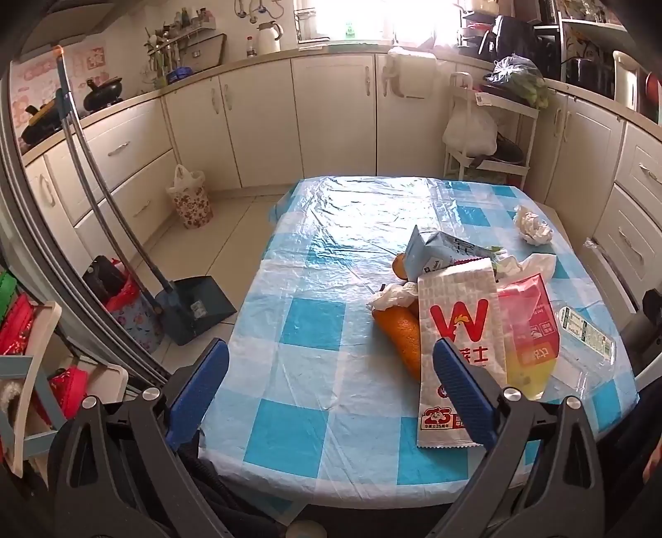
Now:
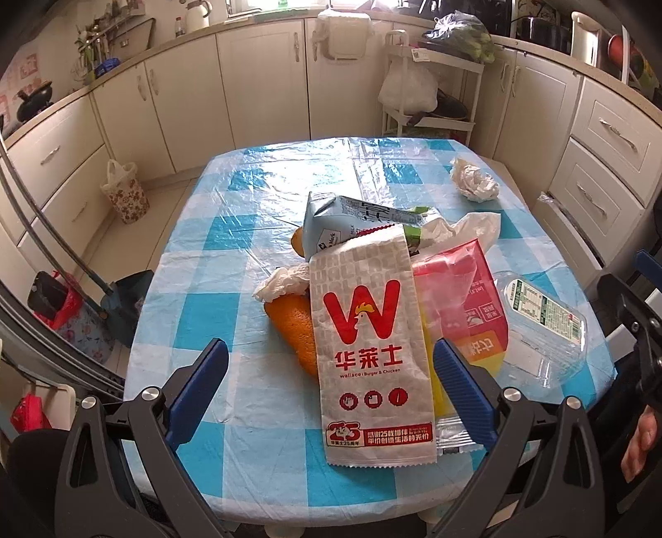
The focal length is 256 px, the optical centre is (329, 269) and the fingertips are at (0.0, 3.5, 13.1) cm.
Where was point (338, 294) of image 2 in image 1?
[441, 307]
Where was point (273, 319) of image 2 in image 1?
[381, 325]
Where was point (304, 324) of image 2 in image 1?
[411, 330]
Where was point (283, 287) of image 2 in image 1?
[396, 299]
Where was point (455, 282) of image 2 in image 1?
[525, 304]
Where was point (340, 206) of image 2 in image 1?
[441, 239]
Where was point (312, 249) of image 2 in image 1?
[417, 272]
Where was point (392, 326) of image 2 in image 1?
[481, 333]
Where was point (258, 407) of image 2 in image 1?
[362, 397]
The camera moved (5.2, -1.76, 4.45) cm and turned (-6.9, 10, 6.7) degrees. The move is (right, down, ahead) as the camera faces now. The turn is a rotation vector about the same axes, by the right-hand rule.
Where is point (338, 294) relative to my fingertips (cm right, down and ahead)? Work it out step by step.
Match in image 1: (441, 307)
Lens distortion: too large to triangulate
Estimated depth ≈ 16.0 cm
Right of the camera = (x - centre x) · depth / focal length = (338 - 329) · 16.0 / 256 = 0.6 cm
Down from the camera = (y - centre y) · depth / focal length = (294 - 269) · 16.0 / 256 = 1.6 cm
From the fingertips = (right, down, depth) - fingertips = (0.6, 1.6, 16.0) - (0.0, 3.5, 13.1) = (0.6, -1.9, 2.9) cm
If I closed now, would that point be between the fingertips? no
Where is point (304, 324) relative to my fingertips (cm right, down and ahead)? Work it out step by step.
Match in image 1: (411, 330)
Lens distortion: too large to triangulate
Estimated depth ≈ 16.7 cm
Right of the camera = (x - centre x) · depth / focal length = (304 - 329) · 16.7 / 256 = -1.6 cm
Down from the camera = (y - centre y) · depth / focal length = (324 - 269) · 16.7 / 256 = 3.6 cm
From the fingertips = (right, down, depth) - fingertips = (-1.6, 3.6, 16.7) - (0.0, 3.5, 13.1) = (-1.6, 0.1, 3.6) cm
If I closed now, would that point be between the fingertips? no
